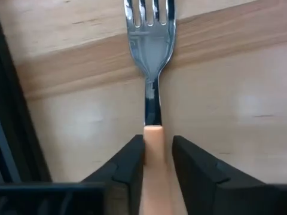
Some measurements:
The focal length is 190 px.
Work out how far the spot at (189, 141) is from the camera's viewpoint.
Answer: 3.8 inches
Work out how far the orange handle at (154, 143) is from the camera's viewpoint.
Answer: 3.8 inches
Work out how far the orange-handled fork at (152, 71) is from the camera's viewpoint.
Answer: 3.7 inches
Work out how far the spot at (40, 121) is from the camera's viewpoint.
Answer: 4.6 inches
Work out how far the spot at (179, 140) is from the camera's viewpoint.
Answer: 3.9 inches
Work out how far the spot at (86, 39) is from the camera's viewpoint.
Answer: 3.9 inches
